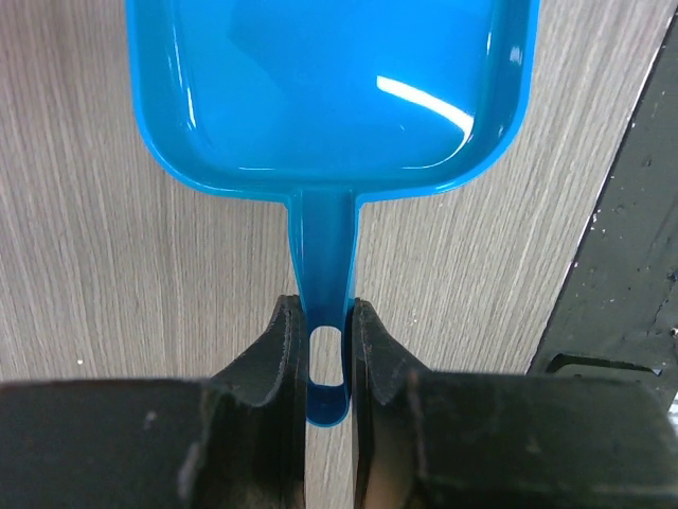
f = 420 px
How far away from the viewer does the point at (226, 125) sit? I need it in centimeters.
About 12.5 centimetres
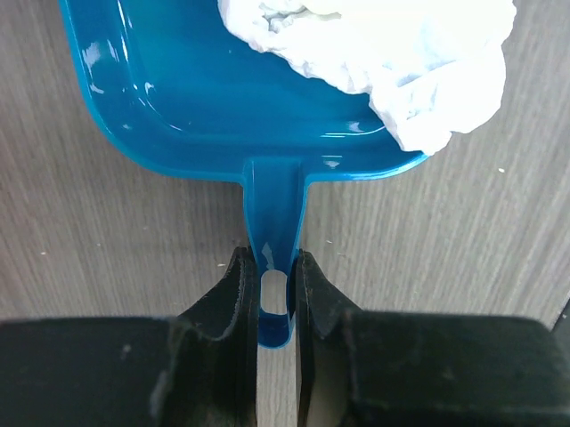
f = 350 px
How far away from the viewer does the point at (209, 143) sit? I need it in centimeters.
About 12.4 centimetres
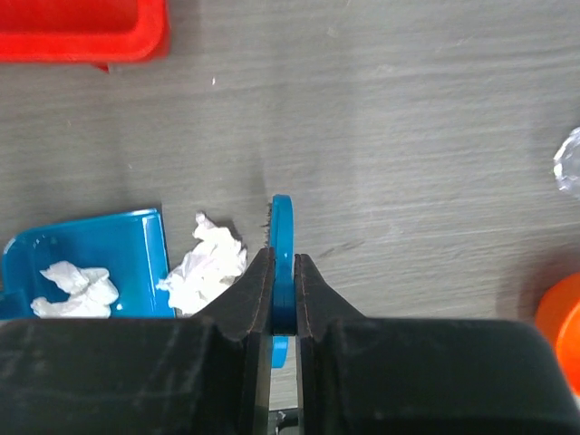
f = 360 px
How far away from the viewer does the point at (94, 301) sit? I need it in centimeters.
About 28.0 centimetres
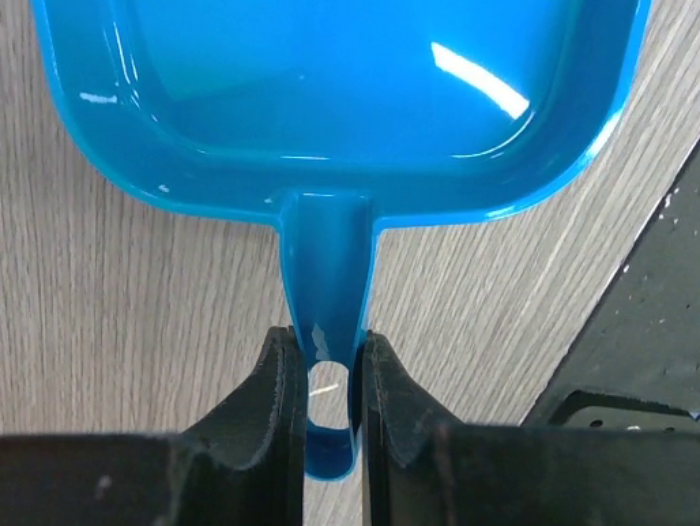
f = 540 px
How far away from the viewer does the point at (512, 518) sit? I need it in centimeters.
About 3.1 centimetres
